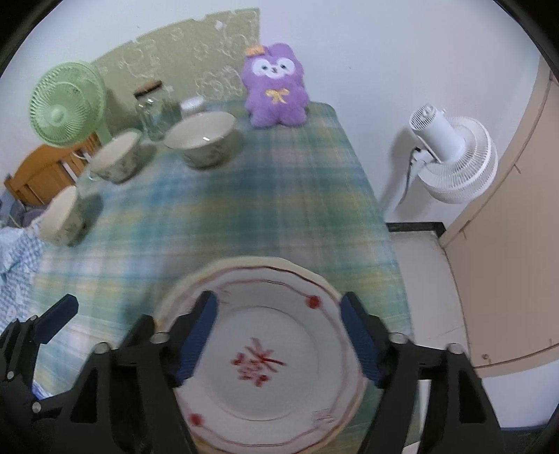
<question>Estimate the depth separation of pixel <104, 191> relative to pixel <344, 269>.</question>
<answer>approx. 9.9 centimetres</answer>
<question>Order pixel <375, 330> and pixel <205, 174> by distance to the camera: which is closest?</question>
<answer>pixel <375, 330></answer>
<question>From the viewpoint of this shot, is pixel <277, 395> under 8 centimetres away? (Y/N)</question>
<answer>N</answer>
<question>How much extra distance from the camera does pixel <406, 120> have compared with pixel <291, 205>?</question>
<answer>approx. 22.6 centimetres</answer>
